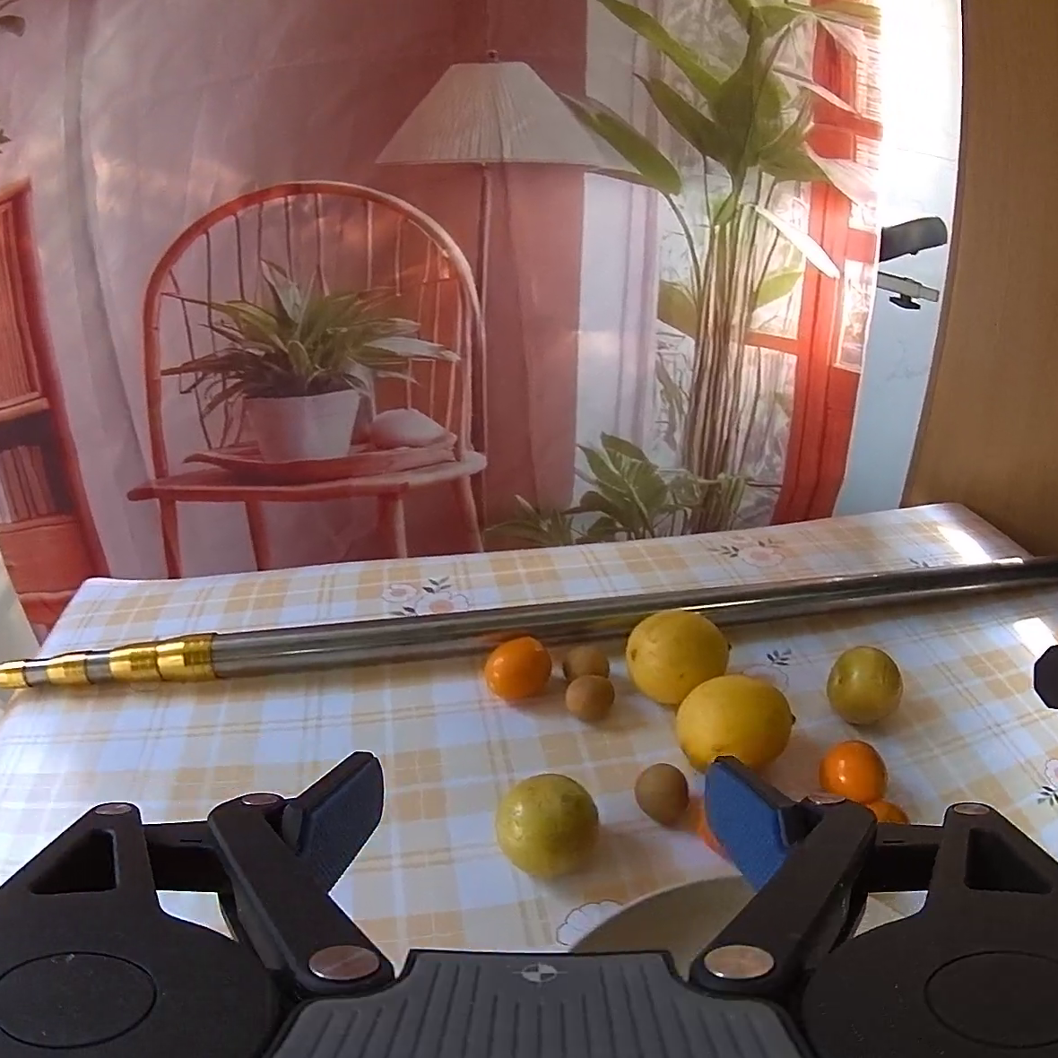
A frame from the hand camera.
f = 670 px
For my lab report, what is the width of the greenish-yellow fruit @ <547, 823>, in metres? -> 0.05 m
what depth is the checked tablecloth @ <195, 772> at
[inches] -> 13 in
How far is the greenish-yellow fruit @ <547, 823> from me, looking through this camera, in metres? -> 0.28 m
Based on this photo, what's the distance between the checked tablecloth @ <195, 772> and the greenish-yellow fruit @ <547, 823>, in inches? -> 8 in
